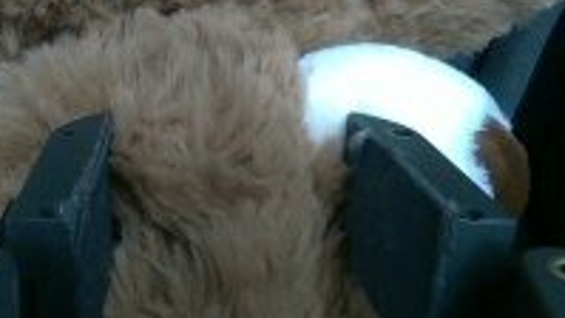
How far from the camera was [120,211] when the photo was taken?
90mm

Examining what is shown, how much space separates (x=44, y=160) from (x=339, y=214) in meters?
0.045

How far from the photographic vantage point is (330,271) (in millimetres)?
94

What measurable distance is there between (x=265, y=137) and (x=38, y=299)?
42 millimetres

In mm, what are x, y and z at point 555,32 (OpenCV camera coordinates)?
(130, -62, 323)

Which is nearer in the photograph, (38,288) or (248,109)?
(38,288)

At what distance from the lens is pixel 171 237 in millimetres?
90

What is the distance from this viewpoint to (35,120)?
0.312ft

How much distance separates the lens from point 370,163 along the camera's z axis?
0.092 meters

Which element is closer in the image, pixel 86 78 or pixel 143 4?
pixel 86 78

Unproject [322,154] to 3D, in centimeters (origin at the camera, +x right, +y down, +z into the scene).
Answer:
(0.6, -0.1, 9.9)

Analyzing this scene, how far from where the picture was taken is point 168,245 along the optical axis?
8.9 centimetres

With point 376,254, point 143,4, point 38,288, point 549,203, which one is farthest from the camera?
point 549,203

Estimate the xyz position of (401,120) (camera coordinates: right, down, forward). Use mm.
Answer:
(18, -6, 101)

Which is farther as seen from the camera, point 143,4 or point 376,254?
point 143,4

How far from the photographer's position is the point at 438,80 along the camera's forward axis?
0.343 ft

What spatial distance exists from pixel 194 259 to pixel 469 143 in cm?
4.6

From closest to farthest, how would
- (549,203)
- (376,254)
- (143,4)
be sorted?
(376,254), (143,4), (549,203)

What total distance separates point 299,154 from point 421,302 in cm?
2.9

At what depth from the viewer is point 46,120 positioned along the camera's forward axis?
0.095 meters

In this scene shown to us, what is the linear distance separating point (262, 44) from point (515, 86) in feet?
0.812

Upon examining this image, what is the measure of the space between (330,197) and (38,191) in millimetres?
45

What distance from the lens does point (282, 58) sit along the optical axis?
0.333 ft
